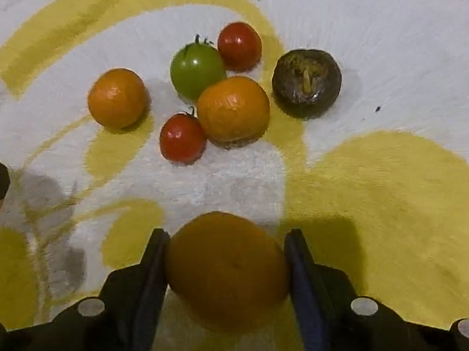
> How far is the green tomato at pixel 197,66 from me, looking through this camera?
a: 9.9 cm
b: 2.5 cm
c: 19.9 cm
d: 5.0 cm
c
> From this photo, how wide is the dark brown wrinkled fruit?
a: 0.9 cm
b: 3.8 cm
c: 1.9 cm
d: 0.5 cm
b
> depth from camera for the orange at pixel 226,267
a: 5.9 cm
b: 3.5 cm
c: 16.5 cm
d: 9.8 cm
d
